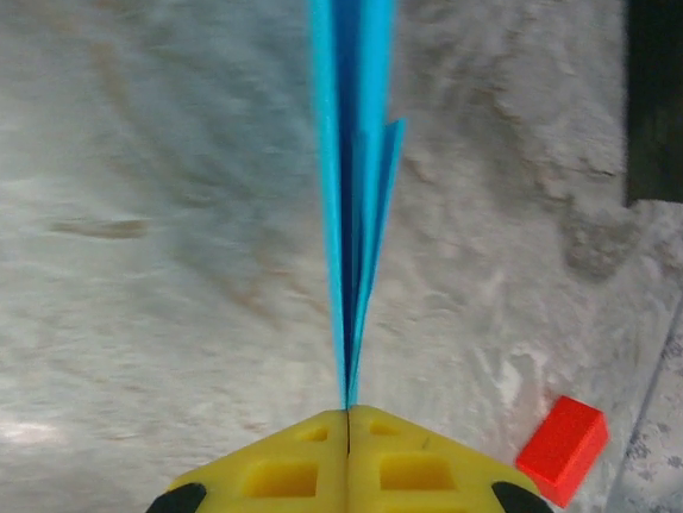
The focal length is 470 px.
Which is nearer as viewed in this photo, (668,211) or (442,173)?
(442,173)

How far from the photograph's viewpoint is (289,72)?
159 mm

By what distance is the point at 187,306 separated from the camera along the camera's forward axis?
15.2cm

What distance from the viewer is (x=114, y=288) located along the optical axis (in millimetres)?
138

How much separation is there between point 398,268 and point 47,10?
15.0 cm

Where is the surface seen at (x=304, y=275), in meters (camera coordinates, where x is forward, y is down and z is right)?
(0.177, 0.007, -0.014)

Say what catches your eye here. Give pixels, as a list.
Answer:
- paper plane (348, 149)

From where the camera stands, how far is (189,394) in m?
0.158

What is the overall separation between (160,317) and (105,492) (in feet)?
0.192

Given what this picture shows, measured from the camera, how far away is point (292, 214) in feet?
0.557

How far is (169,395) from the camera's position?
0.154 meters

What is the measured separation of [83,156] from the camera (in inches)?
5.01

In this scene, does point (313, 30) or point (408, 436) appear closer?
point (408, 436)

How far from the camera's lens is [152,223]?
141 millimetres

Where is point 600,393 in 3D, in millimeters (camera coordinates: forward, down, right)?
(361, 107, 203)

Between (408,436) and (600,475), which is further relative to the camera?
(600,475)

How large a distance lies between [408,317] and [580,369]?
19.1 cm

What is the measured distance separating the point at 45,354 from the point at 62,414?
2.0 centimetres
